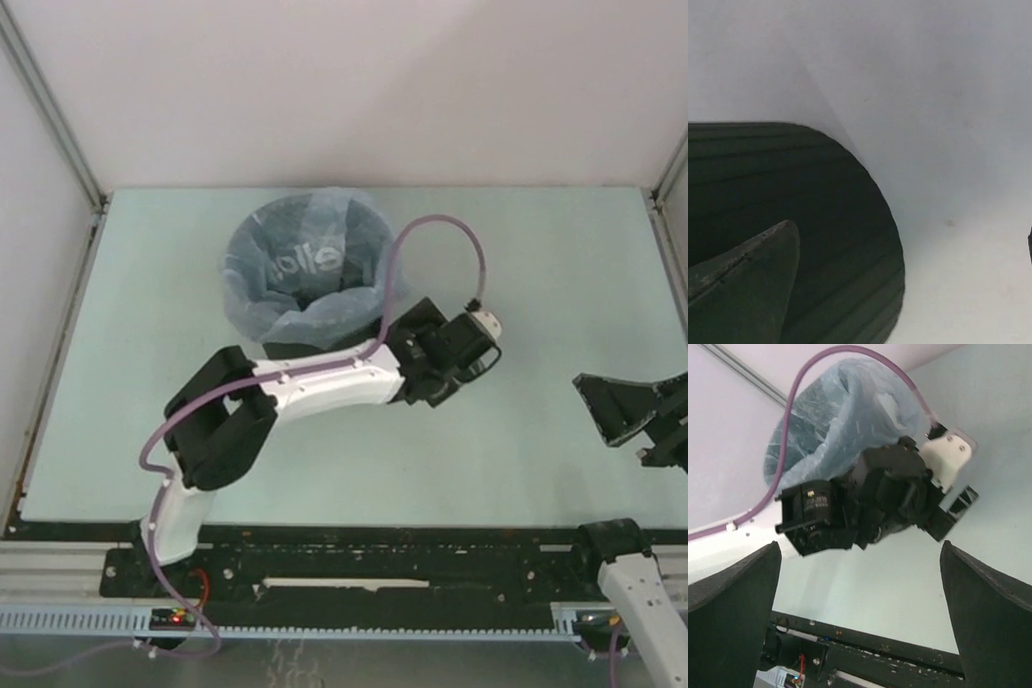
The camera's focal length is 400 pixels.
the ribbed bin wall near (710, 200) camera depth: 17 cm
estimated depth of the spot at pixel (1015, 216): 19 cm
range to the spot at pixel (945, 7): 19 cm
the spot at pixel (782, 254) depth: 13 cm
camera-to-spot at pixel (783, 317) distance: 14 cm
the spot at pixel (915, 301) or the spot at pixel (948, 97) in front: the spot at pixel (948, 97)
